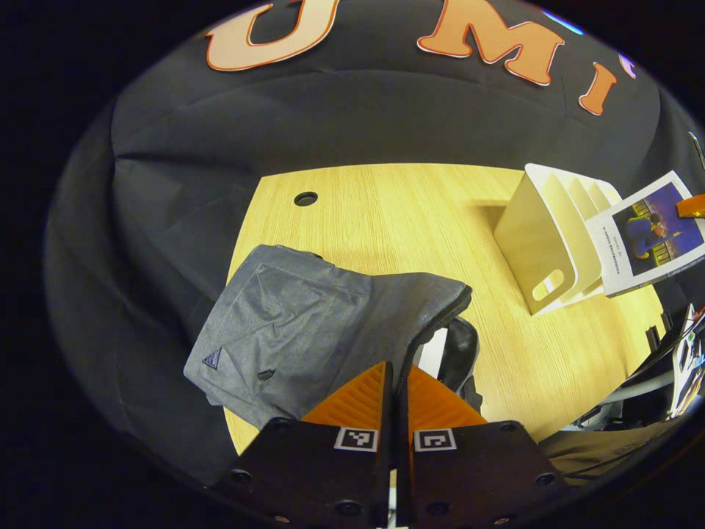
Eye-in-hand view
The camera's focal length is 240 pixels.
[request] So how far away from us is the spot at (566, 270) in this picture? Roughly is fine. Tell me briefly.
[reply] Around 9 inches.
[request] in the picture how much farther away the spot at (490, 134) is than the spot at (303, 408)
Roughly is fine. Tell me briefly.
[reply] My estimate is 9 inches.
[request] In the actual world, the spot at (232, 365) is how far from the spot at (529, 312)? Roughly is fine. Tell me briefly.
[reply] It's about 21 inches.
